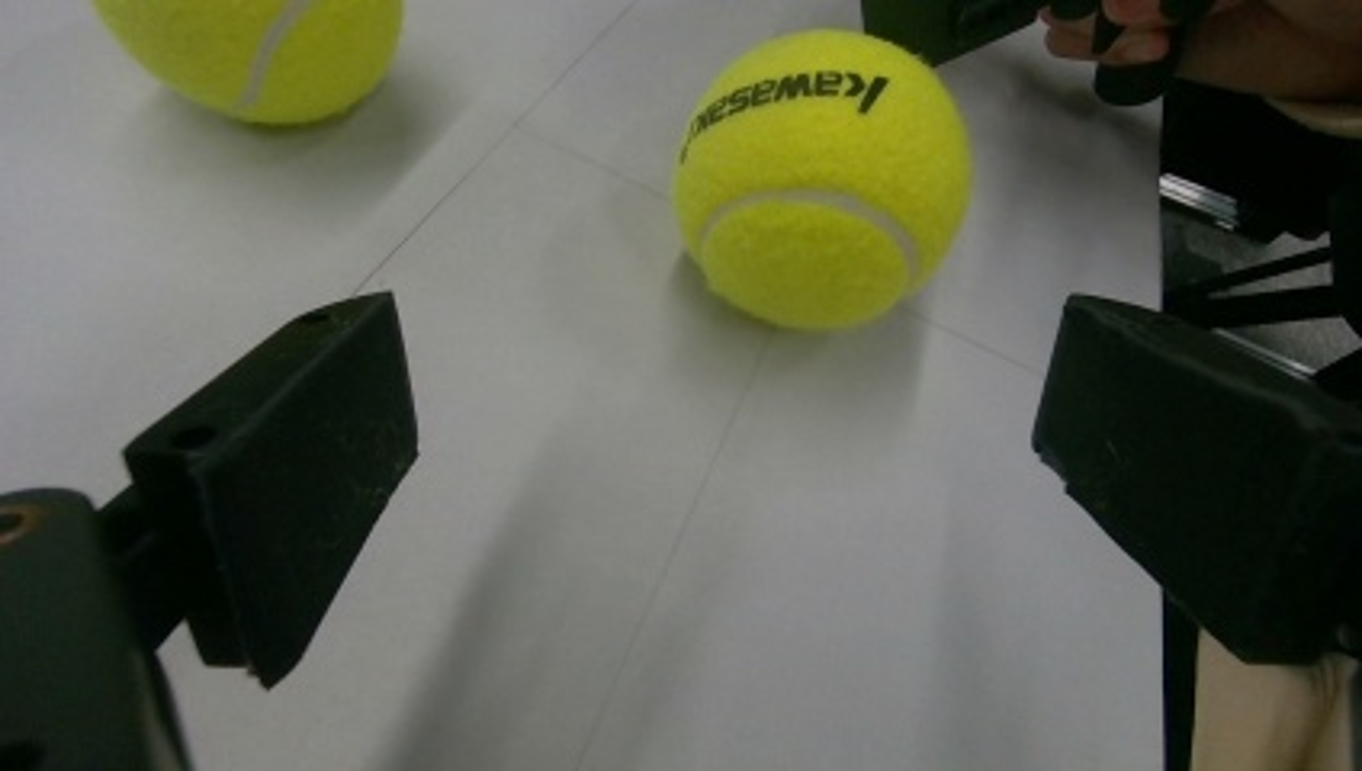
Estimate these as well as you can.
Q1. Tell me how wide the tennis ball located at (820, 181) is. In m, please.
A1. 0.060

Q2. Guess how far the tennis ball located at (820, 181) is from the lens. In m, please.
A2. 0.133

